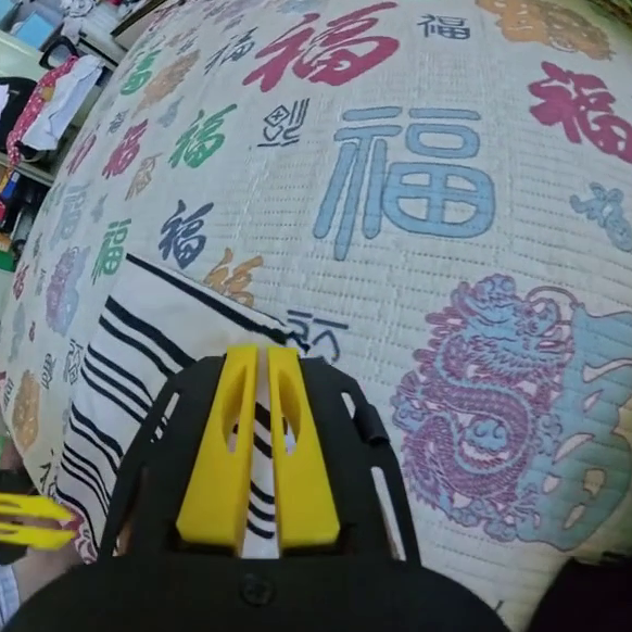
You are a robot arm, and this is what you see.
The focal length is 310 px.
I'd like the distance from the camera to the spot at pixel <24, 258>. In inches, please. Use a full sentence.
The camera is separated from the spot at pixel <24, 258> by 23.1 in.

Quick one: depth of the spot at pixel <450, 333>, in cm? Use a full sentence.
The distance from the camera to the spot at pixel <450, 333> is 17.7 cm.

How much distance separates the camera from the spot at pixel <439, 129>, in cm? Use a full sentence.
Along the camera's viewing axis, the spot at pixel <439, 129> is 21.1 cm out.

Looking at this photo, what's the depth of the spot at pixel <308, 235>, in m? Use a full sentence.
From where the picture was taken, the spot at pixel <308, 235> is about 0.229 m away.

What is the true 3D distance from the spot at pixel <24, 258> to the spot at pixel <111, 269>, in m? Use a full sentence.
The distance of the spot at pixel <24, 258> from the spot at pixel <111, 269> is about 0.588 m.

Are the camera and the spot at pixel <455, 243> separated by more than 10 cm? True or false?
True

